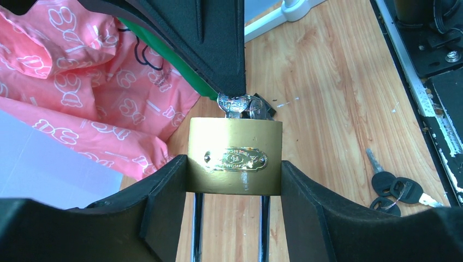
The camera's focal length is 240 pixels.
A gripper starting at the camera moves straight at a fixed speed. Which of the silver key blade located at <378, 168> or the padlock located at <233, 144> takes less time to reach? Format: JSON
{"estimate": "the padlock"}

Would the silver key blade located at <378, 168> have to move leftward in the image to sit directly above or below the padlock located at <233, 144>? Format: JSON
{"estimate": "yes"}

Which side of the silver key blade located at <378, 168>, right or left from the camera's view, is nearer to the padlock located at <233, 144> for a hand to reach in? Format: JSON
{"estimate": "left"}

Moving at the same steady speed straight from the camera, which could the gripper reach last, the silver key blade located at <378, 168> or the padlock located at <233, 144>? Format: JSON
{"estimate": "the silver key blade"}

